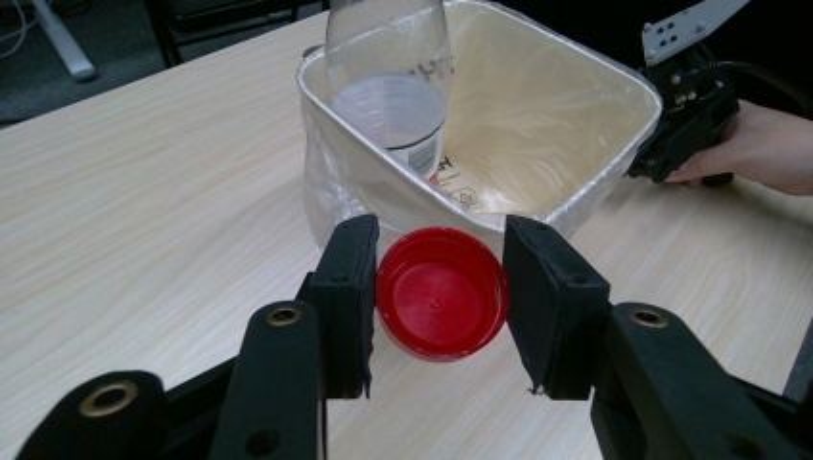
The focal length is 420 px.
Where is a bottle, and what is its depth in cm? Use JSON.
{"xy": [388, 52], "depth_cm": 17.9}
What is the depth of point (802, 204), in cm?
39.4
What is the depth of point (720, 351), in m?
0.296
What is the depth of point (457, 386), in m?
0.269
